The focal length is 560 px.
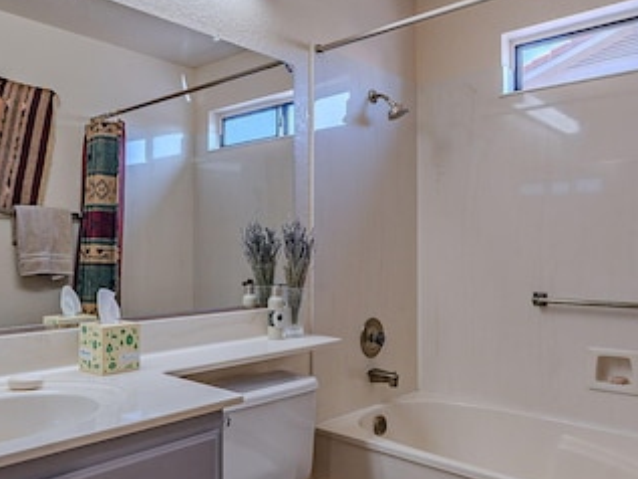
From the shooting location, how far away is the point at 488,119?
8.34ft

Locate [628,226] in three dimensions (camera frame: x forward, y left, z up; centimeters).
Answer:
(219, -121, 5)

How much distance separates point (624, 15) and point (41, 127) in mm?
2199

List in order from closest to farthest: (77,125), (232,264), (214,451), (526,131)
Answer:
(214,451), (77,125), (232,264), (526,131)

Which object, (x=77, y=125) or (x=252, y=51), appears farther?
(x=252, y=51)

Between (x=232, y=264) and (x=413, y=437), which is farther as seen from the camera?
(x=413, y=437)

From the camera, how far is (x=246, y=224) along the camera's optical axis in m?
2.01

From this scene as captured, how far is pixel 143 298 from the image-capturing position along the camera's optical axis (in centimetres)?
170

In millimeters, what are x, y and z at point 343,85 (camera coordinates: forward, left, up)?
(2355, -101, 649)

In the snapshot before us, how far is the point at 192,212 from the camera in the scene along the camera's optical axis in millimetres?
1863

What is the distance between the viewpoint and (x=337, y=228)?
7.61ft

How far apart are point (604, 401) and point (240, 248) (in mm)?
1559

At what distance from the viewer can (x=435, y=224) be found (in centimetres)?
271

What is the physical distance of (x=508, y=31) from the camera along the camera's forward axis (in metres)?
2.47

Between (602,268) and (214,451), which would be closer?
(214,451)

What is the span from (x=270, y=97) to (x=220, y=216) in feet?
1.65

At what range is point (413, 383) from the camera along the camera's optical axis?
8.91ft

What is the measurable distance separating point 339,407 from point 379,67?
1511 mm

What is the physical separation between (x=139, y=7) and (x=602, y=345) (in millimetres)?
2091

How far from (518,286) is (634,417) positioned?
66 centimetres

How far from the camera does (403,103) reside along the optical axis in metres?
2.70

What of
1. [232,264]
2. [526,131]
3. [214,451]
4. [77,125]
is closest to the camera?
[214,451]

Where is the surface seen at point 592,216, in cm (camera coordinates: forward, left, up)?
(228, -111, 9)
